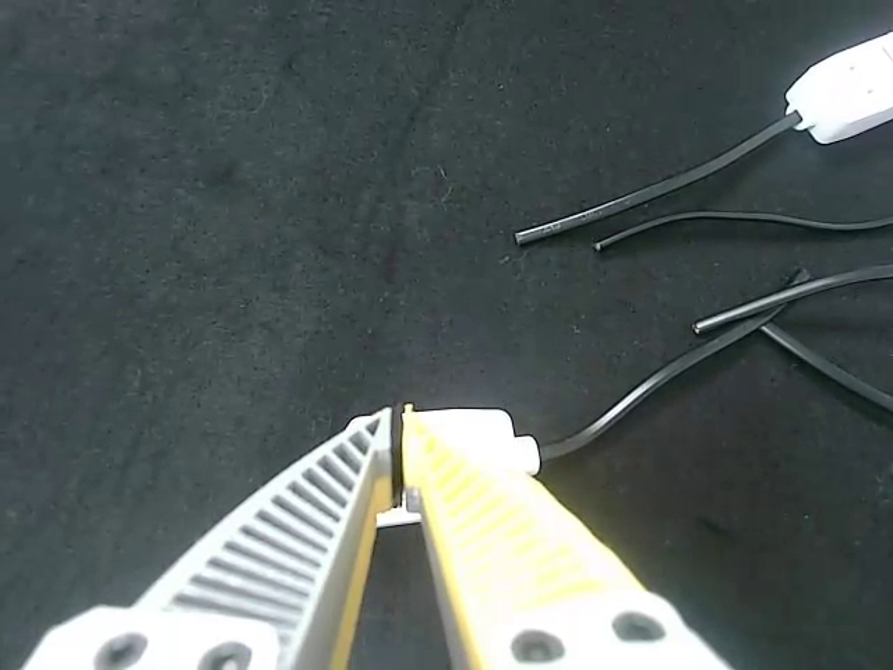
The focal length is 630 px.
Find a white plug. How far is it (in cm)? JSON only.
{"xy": [842, 98], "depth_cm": 24.0}
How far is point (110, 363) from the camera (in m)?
0.19
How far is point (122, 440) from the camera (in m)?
0.18
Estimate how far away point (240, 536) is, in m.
0.09
